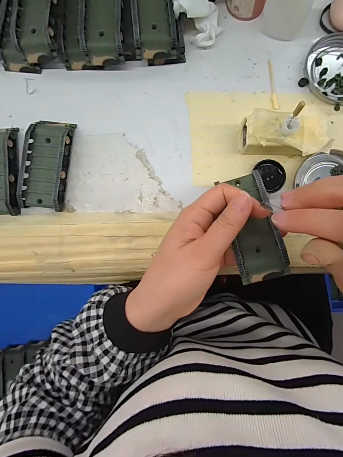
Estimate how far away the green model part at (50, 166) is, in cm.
26.3
